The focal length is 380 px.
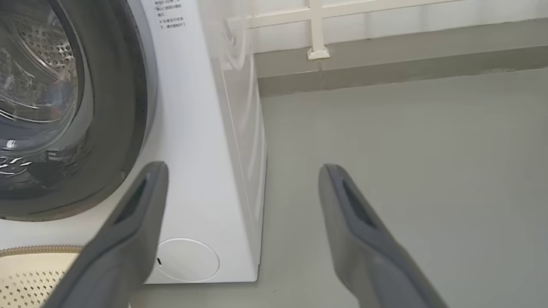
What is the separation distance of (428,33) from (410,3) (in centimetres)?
19.5

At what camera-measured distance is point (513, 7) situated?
4.245 feet

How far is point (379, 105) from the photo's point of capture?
1.132m

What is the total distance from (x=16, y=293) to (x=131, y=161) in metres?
0.378

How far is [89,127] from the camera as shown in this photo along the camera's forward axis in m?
0.442

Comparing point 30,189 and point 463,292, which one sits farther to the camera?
point 463,292

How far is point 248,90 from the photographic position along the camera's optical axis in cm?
69.8

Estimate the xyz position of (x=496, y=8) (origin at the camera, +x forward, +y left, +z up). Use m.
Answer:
(1.295, -0.738, 0.485)

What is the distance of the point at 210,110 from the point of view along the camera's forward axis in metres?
0.459

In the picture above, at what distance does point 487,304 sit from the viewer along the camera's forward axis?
0.594m

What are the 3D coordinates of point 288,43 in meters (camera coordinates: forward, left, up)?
(1.310, -0.054, 0.381)

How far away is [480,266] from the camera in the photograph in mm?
647

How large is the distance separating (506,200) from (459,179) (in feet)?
0.300

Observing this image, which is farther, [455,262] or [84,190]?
[455,262]

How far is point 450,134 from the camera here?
38.02 inches

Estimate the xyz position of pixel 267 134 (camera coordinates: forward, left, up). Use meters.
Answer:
(1.067, 0.016, 0.056)

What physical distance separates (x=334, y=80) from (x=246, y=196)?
30.09 inches

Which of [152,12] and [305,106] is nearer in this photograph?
[152,12]

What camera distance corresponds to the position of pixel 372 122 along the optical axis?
41.70 inches

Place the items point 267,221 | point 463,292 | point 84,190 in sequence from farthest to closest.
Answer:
point 267,221
point 463,292
point 84,190

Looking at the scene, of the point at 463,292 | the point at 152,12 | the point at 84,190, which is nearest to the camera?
the point at 152,12

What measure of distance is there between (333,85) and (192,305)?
83.5 cm

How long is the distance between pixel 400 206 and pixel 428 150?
21.5cm
